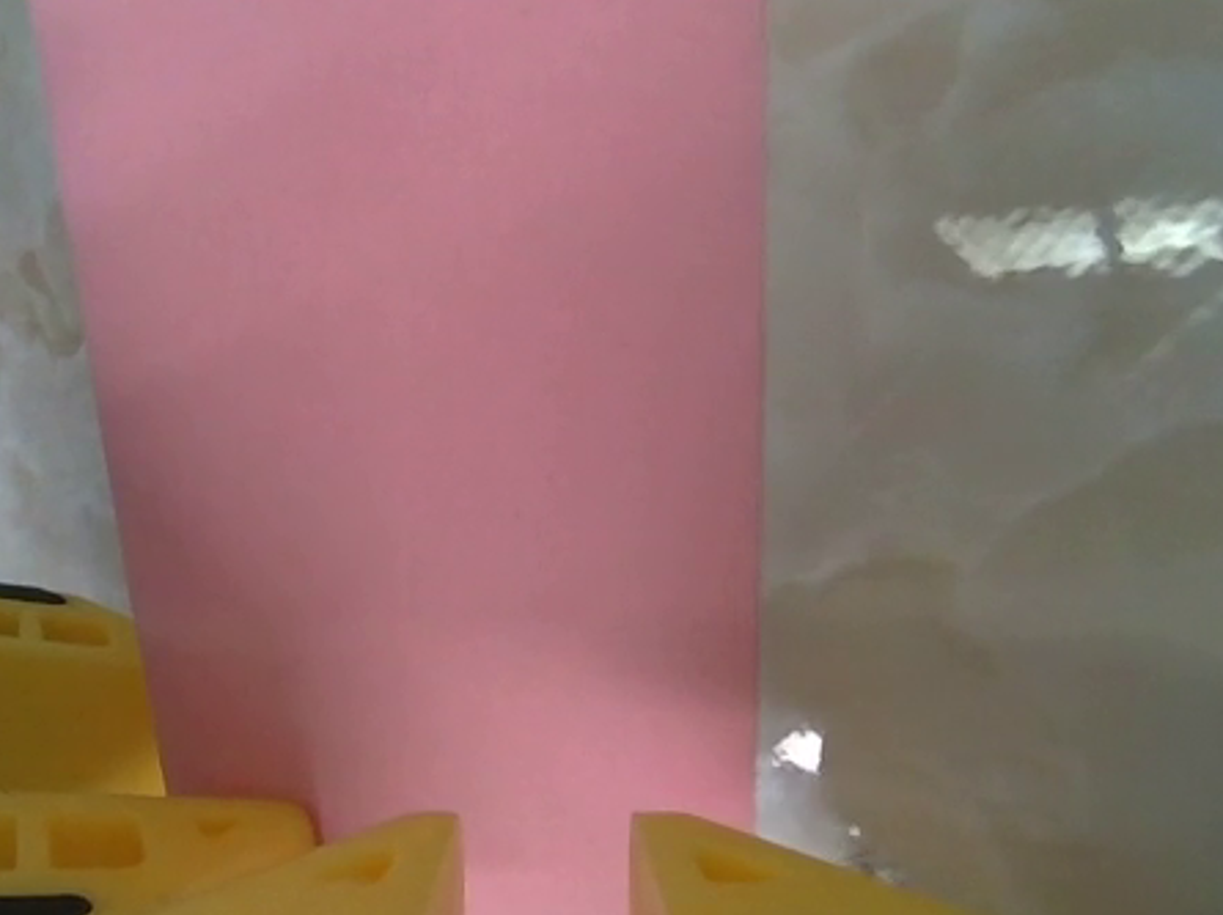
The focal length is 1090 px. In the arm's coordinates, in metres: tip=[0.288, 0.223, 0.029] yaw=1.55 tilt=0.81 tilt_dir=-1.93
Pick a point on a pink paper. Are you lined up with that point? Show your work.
Pink paper: pixel (410, 166)
Going straight down, the gripper lands at: (672, 789)
Offset right in the image: about -0.028 m
Offset up in the image: about 0.060 m
Image right, in the arm's axes = (cos(yaw), sin(yaw)) = (cos(1.55), sin(1.55)) = (0.021, 1.000)
Image up, in the arm's axes = (-sin(yaw), cos(yaw)) = (-1.000, 0.021)
Move = offset right * image right + offset up * image up = -0.028 * (0.021, 1.000) + 0.060 * (-1.000, 0.021) = (-0.061, -0.027) m
Goal = tip + move = (0.288, 0.223) + (-0.061, -0.027) = (0.227, 0.196) m
Length of the move = sqrt((-0.061)^2 + (-0.027)^2) = 0.067 m
Lined up (within 0.02 m)? 0.067 >= 0.02, so no
